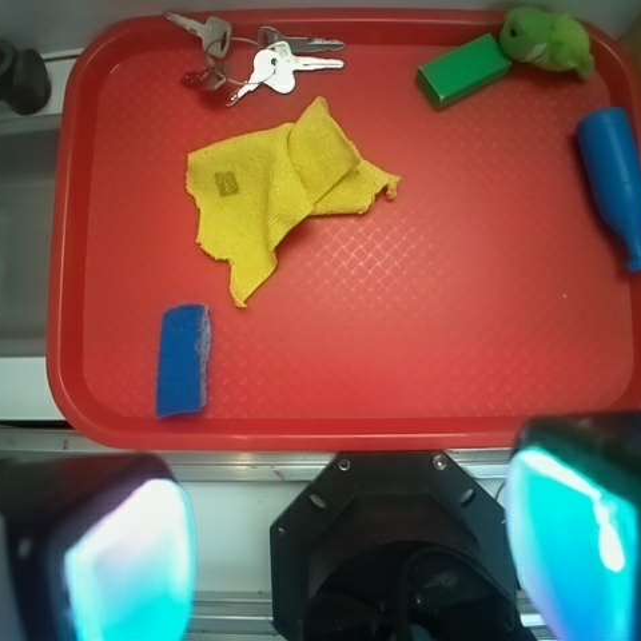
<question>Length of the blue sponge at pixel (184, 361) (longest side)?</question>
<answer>7.4 cm</answer>
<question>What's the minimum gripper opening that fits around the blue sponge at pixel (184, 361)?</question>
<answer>3.3 cm</answer>
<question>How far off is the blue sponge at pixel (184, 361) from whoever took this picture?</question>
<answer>29.4 cm</answer>
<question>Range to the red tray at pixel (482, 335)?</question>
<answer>31.1 cm</answer>
